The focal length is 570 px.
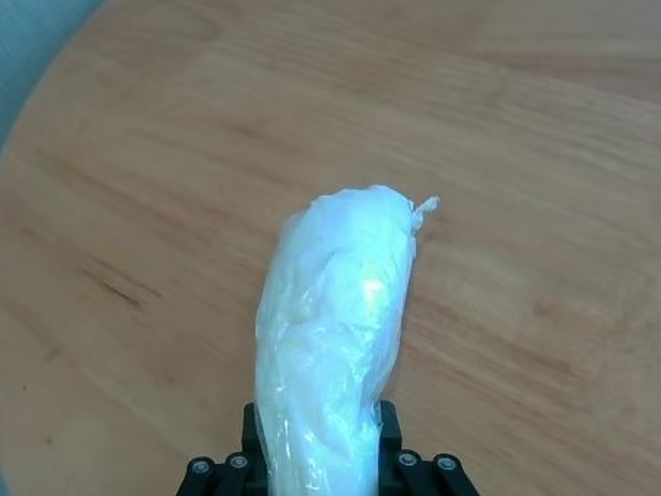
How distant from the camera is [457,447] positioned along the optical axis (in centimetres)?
18.5

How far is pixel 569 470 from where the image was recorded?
17.7cm

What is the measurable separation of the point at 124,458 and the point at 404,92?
20.6cm

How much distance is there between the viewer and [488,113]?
0.882ft

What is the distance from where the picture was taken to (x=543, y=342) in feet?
0.66

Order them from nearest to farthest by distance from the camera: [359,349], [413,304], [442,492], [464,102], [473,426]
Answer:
[442,492] → [359,349] → [473,426] → [413,304] → [464,102]

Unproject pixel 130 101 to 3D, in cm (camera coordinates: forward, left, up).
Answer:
(31.5, 11.3, 8.3)

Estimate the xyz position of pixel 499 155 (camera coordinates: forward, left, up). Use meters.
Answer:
(0.253, -0.072, 0.040)

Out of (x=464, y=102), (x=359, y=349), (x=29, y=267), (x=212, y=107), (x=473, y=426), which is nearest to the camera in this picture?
(x=359, y=349)

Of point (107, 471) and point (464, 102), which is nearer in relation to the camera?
point (107, 471)

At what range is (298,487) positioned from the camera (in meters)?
0.14

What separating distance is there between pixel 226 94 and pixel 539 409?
8.53 inches

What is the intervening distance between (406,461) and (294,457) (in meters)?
0.03

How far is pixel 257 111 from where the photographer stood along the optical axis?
293 millimetres

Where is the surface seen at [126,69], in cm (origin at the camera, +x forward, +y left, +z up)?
(33.4, 12.2, 10.7)

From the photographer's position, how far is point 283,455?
143mm

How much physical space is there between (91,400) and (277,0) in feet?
0.85

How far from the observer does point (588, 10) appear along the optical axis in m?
0.30

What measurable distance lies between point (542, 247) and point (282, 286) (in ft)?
0.35

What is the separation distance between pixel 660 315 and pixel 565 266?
34mm

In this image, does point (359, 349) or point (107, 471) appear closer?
point (359, 349)

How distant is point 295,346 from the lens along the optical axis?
6.24 inches

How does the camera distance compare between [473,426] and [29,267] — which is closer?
[473,426]
